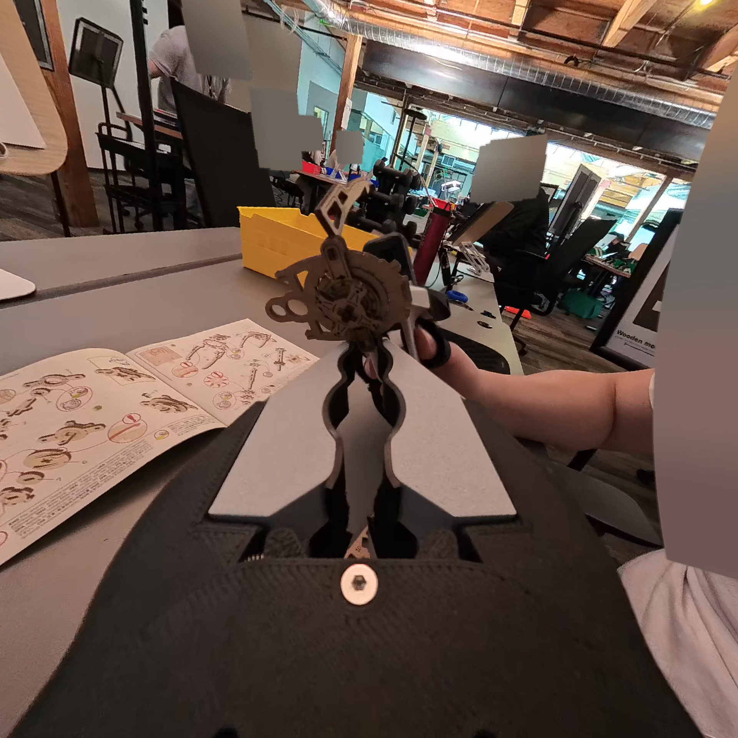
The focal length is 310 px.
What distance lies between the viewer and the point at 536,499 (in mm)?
67

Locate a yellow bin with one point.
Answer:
(287, 235)

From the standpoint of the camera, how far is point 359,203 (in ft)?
3.94

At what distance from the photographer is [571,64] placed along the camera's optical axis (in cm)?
416.8

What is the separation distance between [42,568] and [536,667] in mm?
226

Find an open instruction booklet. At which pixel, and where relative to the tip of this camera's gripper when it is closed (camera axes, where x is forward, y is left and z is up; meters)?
(120, 419), offset (0.067, 0.176, -0.050)

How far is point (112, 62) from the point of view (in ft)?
6.62

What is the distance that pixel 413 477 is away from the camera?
0.07 m

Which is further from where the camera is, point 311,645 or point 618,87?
point 618,87

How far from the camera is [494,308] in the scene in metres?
0.93

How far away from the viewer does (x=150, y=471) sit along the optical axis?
0.21m

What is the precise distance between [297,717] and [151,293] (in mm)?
489

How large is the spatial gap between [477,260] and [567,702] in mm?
1565

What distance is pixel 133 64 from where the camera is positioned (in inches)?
151.99

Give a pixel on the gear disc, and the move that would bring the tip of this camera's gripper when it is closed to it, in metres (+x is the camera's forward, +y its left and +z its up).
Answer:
(351, 297), offset (-0.029, 0.006, 0.014)

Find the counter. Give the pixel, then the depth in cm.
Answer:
[120,303], 37.2 cm

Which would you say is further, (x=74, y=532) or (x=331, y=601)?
(x=74, y=532)

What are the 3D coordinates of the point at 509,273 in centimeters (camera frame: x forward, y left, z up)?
(211.7, -95.8, 65.6)

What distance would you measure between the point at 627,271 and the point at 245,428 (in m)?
5.26

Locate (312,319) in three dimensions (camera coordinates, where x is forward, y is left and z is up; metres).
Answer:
(0.132, 0.024, 0.021)

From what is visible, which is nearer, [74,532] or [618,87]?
[74,532]
